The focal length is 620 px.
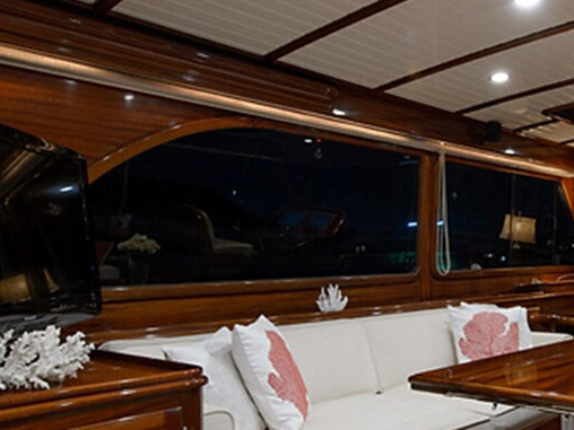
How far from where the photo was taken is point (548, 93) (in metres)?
3.95

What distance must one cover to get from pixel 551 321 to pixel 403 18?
2490 mm

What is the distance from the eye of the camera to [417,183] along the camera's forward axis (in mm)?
4558

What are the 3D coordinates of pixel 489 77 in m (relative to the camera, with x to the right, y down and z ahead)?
(1.26, -0.86, 3.70)

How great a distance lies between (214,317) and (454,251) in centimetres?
224

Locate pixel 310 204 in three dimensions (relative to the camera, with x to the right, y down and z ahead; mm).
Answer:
(177, -58, 3962)

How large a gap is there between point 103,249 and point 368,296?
171 centimetres

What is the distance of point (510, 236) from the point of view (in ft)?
17.9

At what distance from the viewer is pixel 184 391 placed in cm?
187

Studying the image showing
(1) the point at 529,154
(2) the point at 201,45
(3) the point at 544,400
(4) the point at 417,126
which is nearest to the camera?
(3) the point at 544,400

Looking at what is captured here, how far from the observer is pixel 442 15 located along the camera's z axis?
111 inches

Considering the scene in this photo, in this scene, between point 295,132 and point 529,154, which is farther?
point 529,154

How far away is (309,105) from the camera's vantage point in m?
3.80

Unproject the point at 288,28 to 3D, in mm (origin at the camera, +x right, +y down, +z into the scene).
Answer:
(42, -891, 3114)

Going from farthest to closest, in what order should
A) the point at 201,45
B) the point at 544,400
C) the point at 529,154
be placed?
the point at 529,154, the point at 201,45, the point at 544,400

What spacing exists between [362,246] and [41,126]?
6.69 feet

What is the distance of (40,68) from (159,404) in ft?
5.46

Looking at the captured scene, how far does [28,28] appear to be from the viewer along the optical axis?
2.89 meters

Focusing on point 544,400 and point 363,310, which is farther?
point 363,310

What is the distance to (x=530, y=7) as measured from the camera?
2.64m

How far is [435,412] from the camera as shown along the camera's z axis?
2662mm

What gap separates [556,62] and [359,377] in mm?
2090
